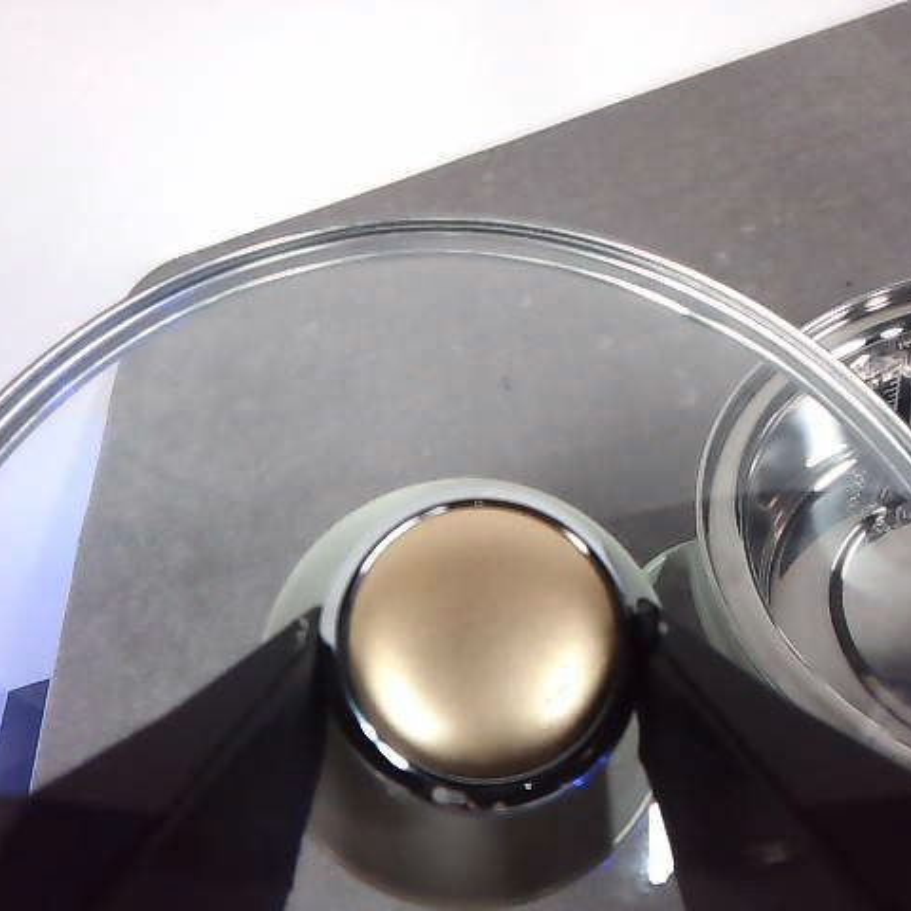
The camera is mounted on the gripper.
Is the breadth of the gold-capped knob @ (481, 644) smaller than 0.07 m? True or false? true
